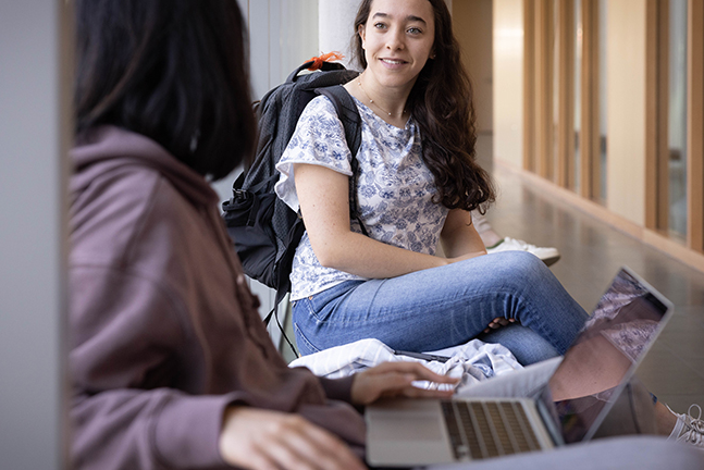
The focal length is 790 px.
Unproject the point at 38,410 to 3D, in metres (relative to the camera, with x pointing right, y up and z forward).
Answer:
(-0.26, -0.14, 0.64)

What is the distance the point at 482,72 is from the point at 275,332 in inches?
668

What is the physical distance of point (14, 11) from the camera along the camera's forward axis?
2.02 ft

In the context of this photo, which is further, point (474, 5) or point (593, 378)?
point (474, 5)

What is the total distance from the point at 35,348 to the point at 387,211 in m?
1.55

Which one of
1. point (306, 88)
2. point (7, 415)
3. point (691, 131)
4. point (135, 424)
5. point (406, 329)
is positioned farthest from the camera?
point (691, 131)

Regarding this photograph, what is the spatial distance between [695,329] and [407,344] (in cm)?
247

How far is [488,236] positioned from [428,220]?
250cm

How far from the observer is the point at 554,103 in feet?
34.5

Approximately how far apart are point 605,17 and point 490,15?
11333mm

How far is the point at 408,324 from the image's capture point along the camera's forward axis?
6.38 feet

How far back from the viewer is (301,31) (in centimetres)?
586

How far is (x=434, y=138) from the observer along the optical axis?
2235 mm

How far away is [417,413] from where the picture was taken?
1.18 meters

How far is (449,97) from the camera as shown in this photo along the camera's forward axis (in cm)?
232

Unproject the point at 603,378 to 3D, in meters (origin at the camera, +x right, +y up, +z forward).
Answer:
(0.47, -0.27, 1.50)

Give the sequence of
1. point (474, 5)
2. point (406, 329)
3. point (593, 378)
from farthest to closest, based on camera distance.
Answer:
point (474, 5)
point (406, 329)
point (593, 378)

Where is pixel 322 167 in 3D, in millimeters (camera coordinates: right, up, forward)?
(-76, 175, 2038)

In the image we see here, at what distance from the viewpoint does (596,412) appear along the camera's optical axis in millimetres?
1326

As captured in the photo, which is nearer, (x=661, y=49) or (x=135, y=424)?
(x=135, y=424)

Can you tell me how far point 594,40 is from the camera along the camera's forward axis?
8.31 m

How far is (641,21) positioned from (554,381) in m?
5.70

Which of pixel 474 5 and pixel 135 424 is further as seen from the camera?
pixel 474 5
